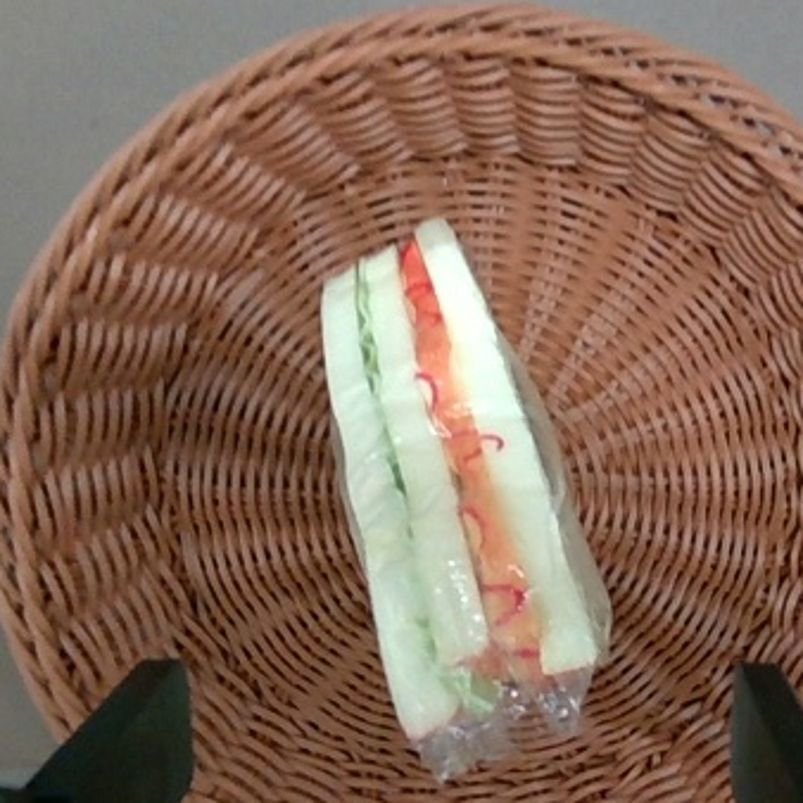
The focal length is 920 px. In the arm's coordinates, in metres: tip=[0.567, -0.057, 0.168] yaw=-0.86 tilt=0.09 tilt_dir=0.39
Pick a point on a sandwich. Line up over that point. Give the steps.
Sandwich: pixel (457, 500)
Where the gripper would land: (475, 603)
Gap right in the picture ≈ -0.005 m
Gap up in the picture ≈ 0.020 m
Picture right, in the arm's axes = (cos(yaw), sin(yaw)) = (cos(-0.86), sin(-0.86)) = (0.652, -0.758)
Picture up, in the arm's axes = (-sin(yaw), cos(yaw)) = (0.758, 0.652)
Move = gap right × picture right + gap up × picture up = -0.005 × (0.652, -0.758) + 0.020 × (0.758, 0.652) = (0.012, 0.017) m
Target = tip + move = (0.567, -0.057) + (0.012, 0.017) = (0.579, -0.040) m
Distance to move = √(0.012² + 0.017²) = 0.021 m
Lined up before the move (within 0.02 m)? 0.021 ≥ 0.02, so no
